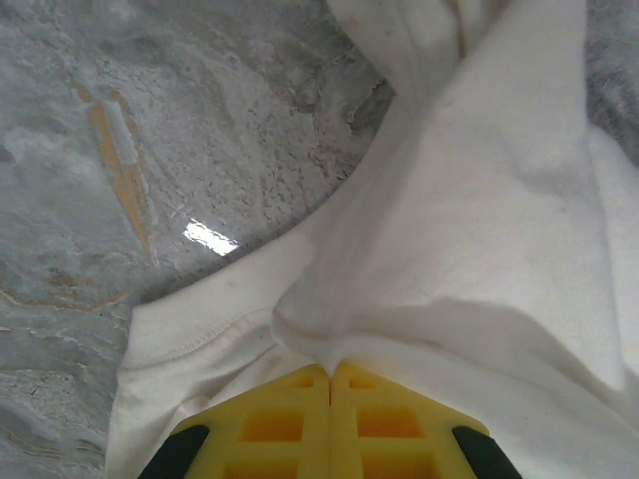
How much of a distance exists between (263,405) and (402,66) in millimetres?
93

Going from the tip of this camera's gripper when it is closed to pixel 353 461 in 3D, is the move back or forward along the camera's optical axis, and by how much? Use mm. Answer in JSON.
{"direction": "back", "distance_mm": 39}

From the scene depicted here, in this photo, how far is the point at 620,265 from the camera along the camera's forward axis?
0.125 meters

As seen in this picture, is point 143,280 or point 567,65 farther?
point 143,280

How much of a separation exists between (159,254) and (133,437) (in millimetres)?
84

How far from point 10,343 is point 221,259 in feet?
0.328

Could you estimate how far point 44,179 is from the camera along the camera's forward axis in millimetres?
126

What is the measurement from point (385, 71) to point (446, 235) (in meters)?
0.050

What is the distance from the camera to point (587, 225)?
115mm

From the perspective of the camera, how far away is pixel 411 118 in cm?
11.2

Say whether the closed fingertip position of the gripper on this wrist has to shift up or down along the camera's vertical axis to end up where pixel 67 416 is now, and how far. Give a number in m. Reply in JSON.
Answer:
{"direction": "down", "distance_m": 0.045}

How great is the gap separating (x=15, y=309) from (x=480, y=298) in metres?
0.171

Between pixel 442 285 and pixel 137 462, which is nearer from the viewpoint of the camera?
pixel 442 285

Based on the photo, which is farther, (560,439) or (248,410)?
(560,439)

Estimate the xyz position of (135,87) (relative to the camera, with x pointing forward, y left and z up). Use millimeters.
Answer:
(113, 55, 45)

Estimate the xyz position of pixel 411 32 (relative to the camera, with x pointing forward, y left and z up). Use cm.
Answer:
(10.5, -2.4, 5.6)

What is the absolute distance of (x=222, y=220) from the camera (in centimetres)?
13.1

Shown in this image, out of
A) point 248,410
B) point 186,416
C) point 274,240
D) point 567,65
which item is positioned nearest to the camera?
point 248,410

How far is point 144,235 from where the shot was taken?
13.4 cm

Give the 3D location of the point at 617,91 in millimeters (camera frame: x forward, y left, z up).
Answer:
(111, -84, 43)

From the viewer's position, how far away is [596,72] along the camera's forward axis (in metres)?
0.109

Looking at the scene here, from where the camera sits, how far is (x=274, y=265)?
134 millimetres

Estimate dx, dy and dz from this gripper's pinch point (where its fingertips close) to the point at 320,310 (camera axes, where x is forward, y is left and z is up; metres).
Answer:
(0.029, 0.002, 0.013)

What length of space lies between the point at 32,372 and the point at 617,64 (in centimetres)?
23.8

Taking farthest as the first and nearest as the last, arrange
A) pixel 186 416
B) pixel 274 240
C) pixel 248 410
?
pixel 186 416
pixel 274 240
pixel 248 410

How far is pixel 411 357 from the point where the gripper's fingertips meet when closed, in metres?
0.033

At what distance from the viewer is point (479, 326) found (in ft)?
0.405
